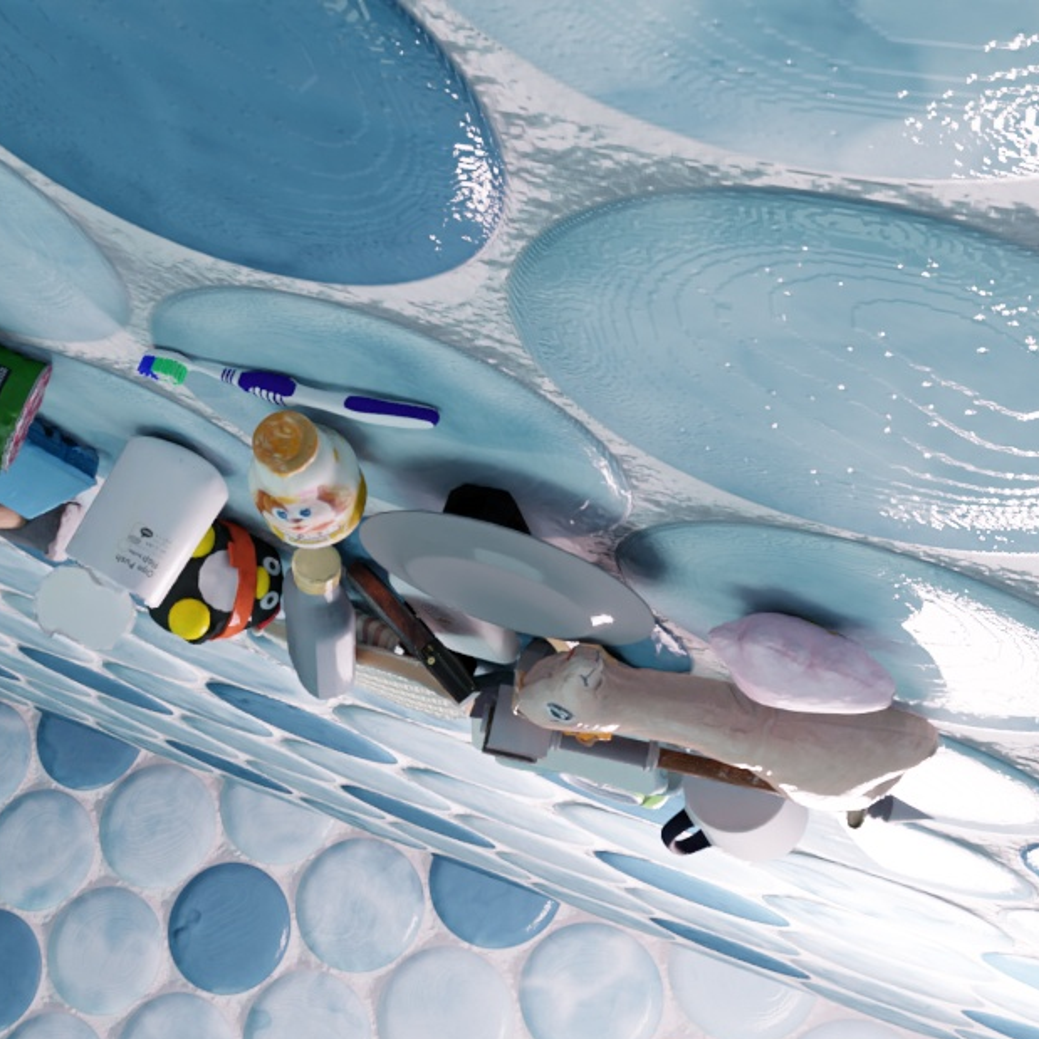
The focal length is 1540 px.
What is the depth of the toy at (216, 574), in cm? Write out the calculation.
Edges: (267, 541), (191, 643)
Real span ≈ 9.6 cm
Apparent span = sqrt((267 - 191)^2 + (643 - 541)^2) = 127 px
Distance = focal length * real span / apparent span = 1540 * 9.6 / 127 = 116.4 cm
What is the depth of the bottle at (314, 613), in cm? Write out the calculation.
Edges: (311, 548), (328, 699)
Real span ≈ 11.4 cm
Apparent span = sqrt((328 - 311)^2 + (699 - 548)^2) = 152 px
Distance = focal length * real span / apparent span = 1540 * 11.4 / 152 = 115.5 cm
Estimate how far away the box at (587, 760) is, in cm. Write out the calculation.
Edges: (472, 736), (679, 777)
Real span ≈ 17.3 cm
Apparent span = sqrt((679 - 472)^2 + (777 - 736)^2) = 211 px
Distance = focal length * real span / apparent span = 1540 * 17.3 / 211 = 126.3 cm
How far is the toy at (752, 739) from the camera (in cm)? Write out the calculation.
Edges: (517, 677), (926, 761)
Real span ≈ 26.9 cm
Apparent span = sqrt((926 - 517)^2 + (761 - 677)^2) = 418 px
Distance = focal length * real span / apparent span = 1540 * 26.9 / 418 = 99.1 cm
